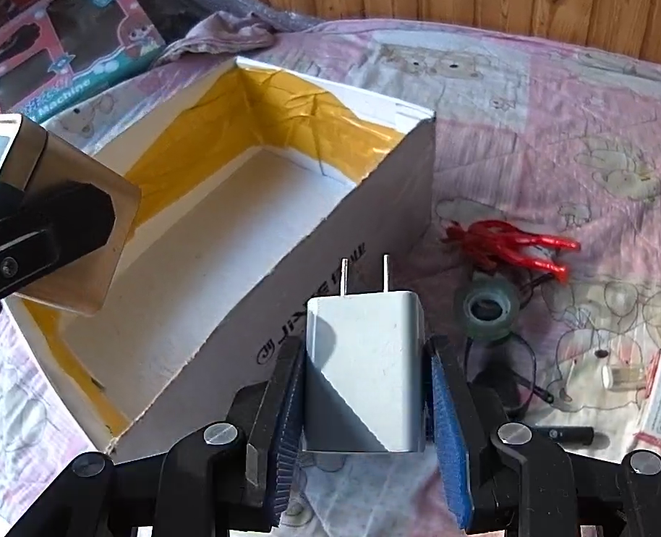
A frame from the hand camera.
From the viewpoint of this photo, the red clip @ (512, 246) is 34 centimeters away.
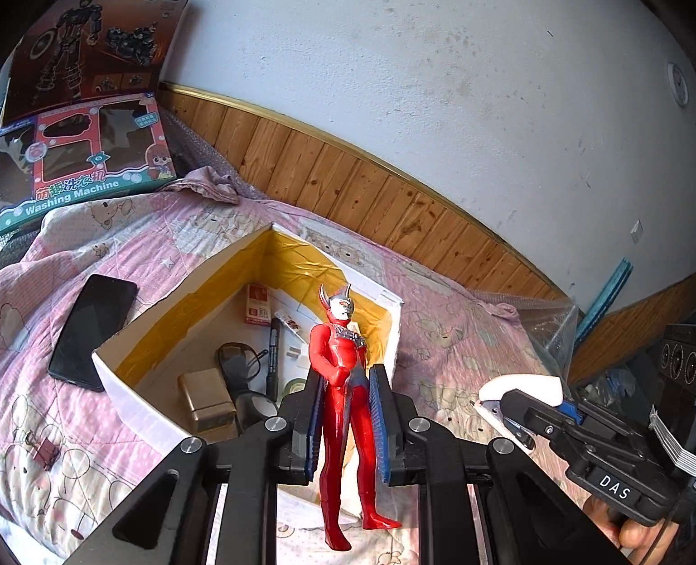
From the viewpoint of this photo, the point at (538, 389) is 14 centimeters away.
